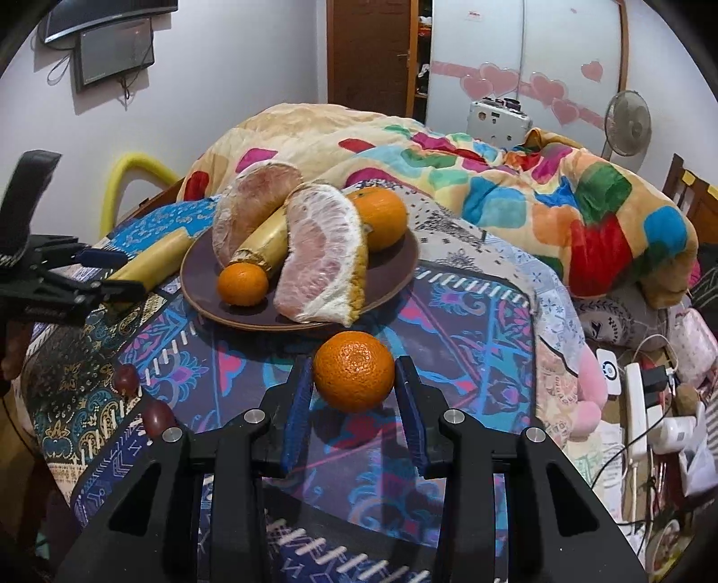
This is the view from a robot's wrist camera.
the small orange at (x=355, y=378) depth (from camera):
0.108 metres
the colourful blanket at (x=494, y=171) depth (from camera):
0.481 metres
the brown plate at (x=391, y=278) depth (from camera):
0.188 metres
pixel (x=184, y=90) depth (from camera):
0.957 metres
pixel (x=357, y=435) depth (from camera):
0.129 metres
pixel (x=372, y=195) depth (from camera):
0.206 metres
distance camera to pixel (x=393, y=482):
0.109 metres
